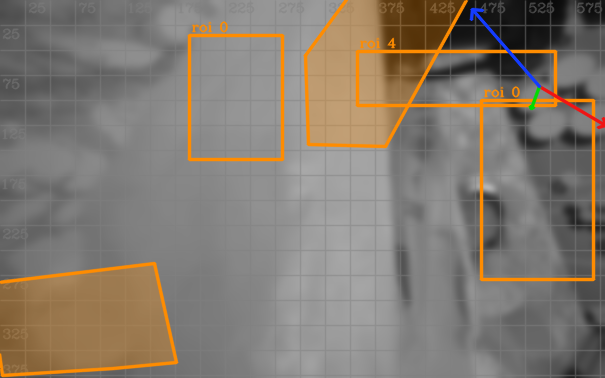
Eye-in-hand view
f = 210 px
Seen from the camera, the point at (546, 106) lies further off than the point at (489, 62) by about 45.9 centimeters.
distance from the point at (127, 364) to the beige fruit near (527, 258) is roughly 40.1 centimeters
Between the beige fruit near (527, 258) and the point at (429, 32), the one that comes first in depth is the point at (429, 32).
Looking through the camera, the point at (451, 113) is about 44.3 centimeters away.
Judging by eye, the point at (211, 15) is 21.7 centimeters from the camera.
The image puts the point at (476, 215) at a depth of 23.8 centimeters.
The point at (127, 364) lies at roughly 12.5 centimeters from the camera.
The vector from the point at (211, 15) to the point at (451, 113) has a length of 45.3 centimeters.
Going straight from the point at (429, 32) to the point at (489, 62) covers 4.0 centimeters.
